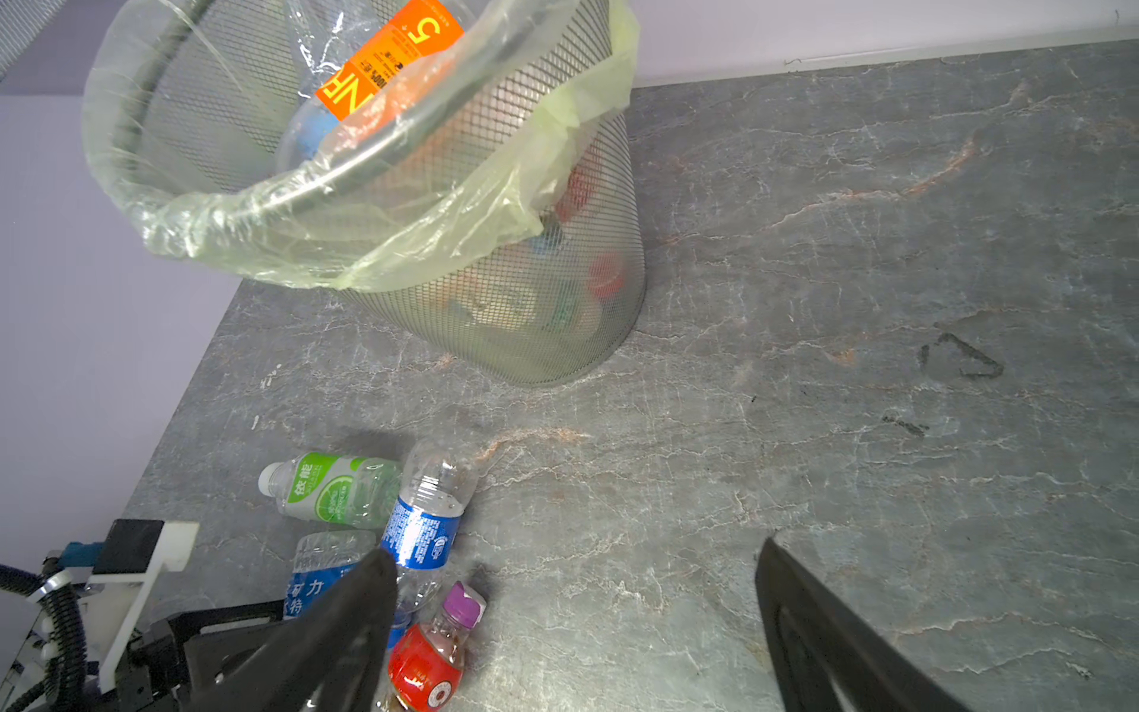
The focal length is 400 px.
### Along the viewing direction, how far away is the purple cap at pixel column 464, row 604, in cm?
31.7

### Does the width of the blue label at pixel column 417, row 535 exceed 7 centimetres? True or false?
false

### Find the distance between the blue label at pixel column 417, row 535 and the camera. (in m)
0.323

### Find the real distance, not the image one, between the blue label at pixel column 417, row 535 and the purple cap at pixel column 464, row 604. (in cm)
6.3

